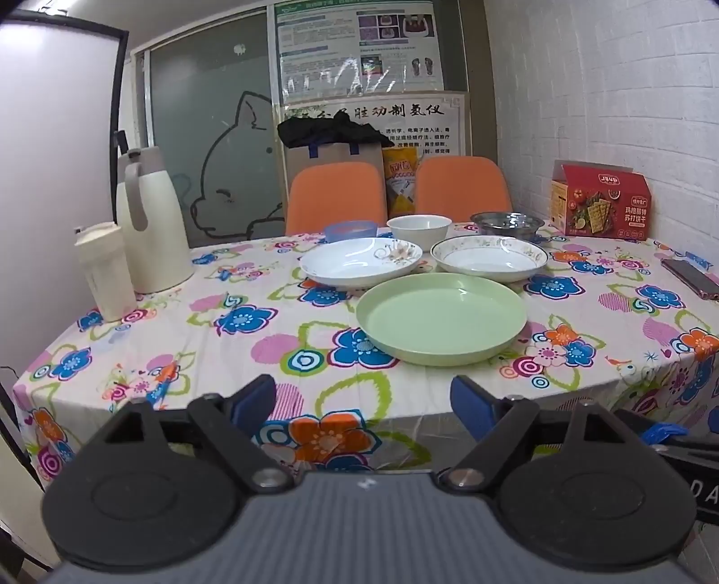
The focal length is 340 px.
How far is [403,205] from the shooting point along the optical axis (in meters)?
1.480

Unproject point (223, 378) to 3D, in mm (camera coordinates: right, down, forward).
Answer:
(-139, 74, 287)

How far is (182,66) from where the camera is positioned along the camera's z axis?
1296 millimetres

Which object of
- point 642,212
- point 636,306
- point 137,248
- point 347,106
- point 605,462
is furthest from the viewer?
point 347,106

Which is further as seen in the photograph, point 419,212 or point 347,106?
point 347,106

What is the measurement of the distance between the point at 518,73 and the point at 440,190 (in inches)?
26.29

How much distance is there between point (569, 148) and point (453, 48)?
0.875m

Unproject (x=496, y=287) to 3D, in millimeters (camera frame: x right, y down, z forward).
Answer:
(149, -13, 378)

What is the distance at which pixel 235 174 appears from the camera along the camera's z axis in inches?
62.65

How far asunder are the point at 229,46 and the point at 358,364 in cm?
184.5

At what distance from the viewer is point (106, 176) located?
0.618 metres

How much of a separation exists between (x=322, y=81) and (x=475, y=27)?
0.835 meters

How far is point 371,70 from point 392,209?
2.344ft

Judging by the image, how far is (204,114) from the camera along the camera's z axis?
1436 millimetres

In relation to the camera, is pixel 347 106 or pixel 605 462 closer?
pixel 605 462

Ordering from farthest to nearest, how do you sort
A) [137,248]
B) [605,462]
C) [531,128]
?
[531,128] → [137,248] → [605,462]

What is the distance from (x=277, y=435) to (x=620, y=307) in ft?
1.348

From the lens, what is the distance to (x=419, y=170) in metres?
1.143

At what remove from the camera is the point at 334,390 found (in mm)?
266

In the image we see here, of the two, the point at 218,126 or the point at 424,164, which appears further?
the point at 218,126

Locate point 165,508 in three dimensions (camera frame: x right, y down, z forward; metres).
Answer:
(-0.037, 0.038, 0.043)

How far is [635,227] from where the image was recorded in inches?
22.42

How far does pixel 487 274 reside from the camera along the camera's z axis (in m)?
0.394
